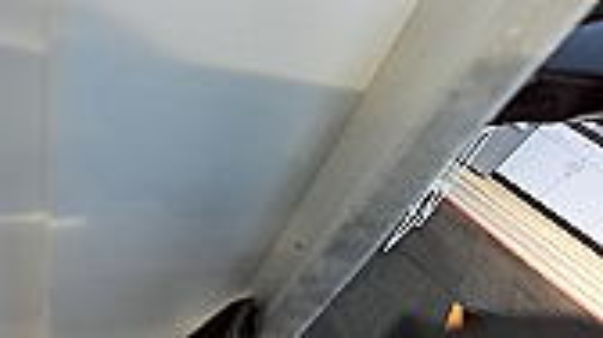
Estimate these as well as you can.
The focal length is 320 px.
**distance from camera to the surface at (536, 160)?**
It's 3.264 m away.

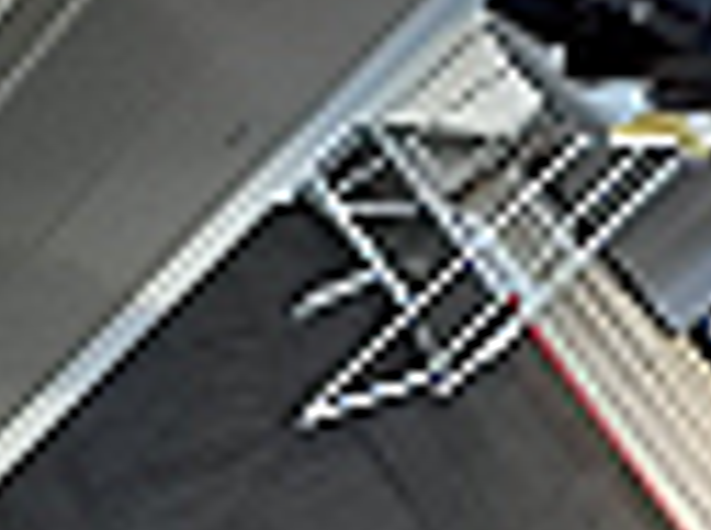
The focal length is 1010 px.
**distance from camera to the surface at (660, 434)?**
It's 3.181 m away.

